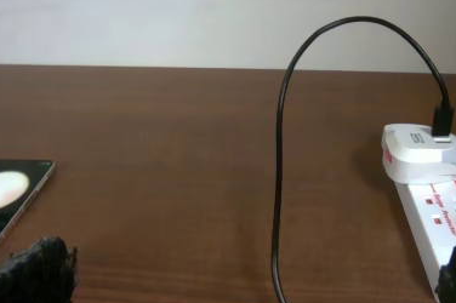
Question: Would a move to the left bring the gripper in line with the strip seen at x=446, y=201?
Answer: No

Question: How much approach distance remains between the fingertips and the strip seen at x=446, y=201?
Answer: 7.6 in

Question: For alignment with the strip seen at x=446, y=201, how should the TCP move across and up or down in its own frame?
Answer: Right by 6.0 in, down by 5.0 in

